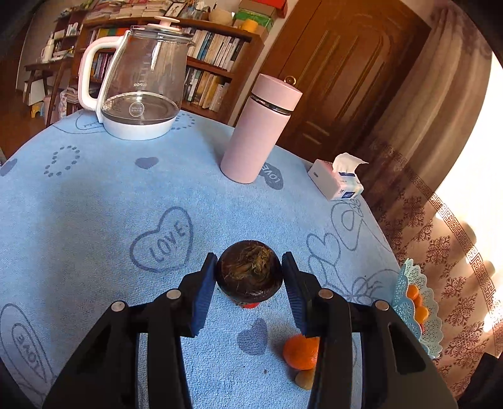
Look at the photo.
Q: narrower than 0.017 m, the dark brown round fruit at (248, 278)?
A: Nope.
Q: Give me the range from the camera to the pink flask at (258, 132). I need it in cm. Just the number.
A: 24.2
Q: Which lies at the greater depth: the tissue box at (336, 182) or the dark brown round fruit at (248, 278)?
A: tissue box
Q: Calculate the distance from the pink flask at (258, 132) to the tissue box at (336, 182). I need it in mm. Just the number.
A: 214
